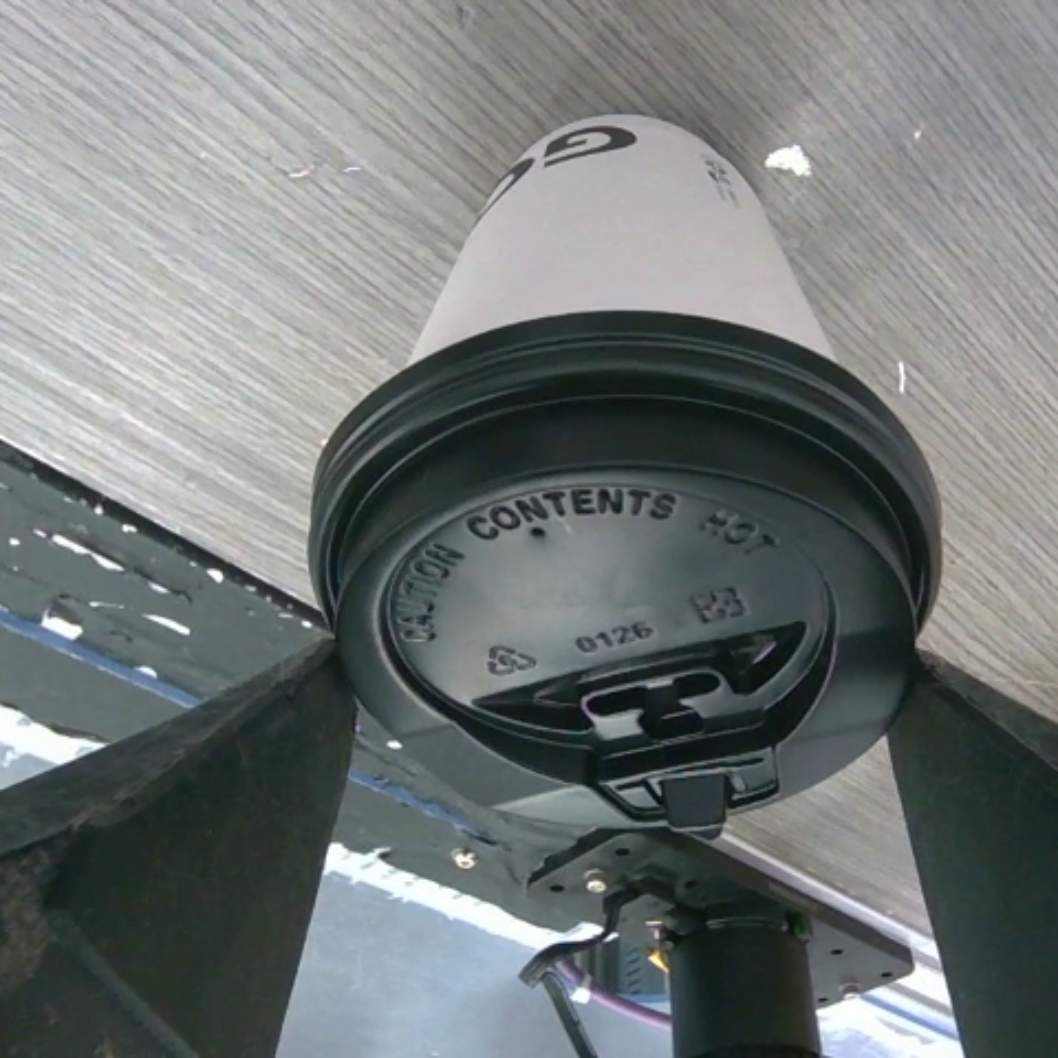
How wide is the black lid from the gripper's point of view? No need to be exact. Tell me briefly.
Something like 82 mm.
Range to the black lid? No need to be exact. Tell me briefly.
Close to 110 mm.
